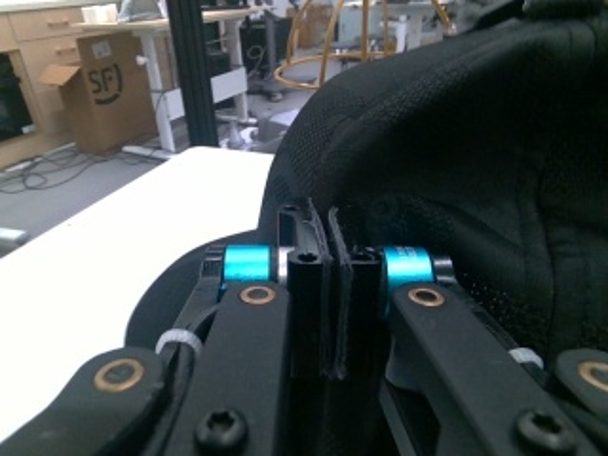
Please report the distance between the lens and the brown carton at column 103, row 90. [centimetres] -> I'd estimate 237.9 centimetres.
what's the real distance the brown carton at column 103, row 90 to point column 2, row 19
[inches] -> Estimated: 24.5 inches.
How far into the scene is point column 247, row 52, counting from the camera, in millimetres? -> Somewhere near 3437 millimetres.
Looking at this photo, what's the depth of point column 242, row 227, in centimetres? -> 49.2 centimetres.
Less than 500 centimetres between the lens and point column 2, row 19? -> Yes.
